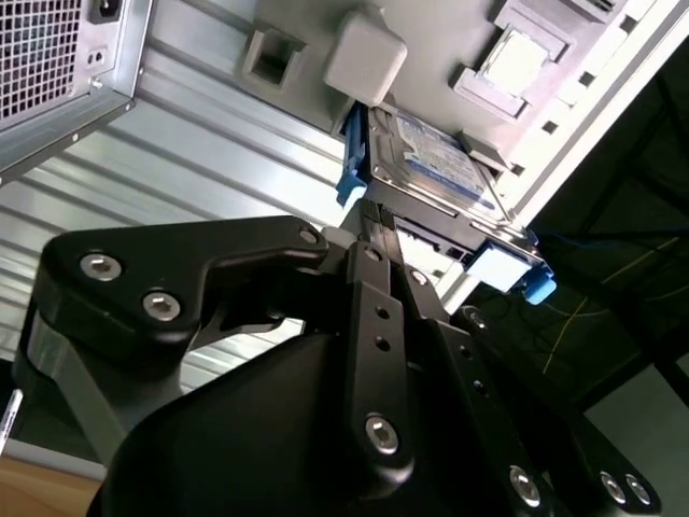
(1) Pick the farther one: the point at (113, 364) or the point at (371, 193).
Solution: point at (371, 193)
